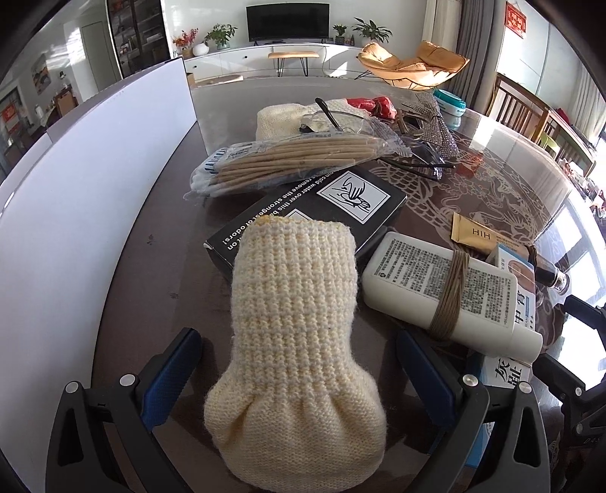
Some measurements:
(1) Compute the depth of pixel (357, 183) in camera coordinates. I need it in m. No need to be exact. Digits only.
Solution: 0.12
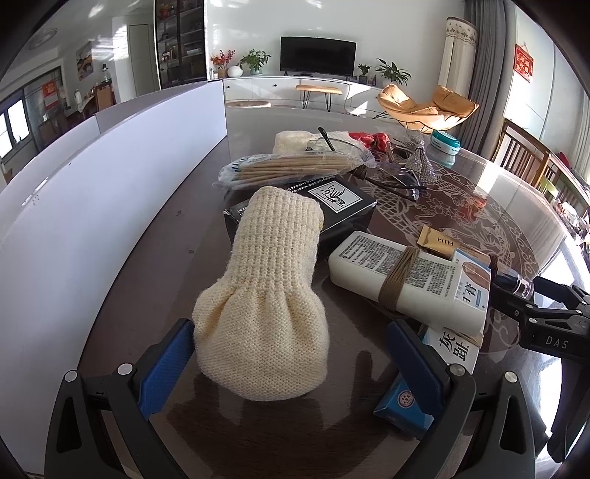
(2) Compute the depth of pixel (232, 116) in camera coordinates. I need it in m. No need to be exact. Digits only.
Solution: 0.40
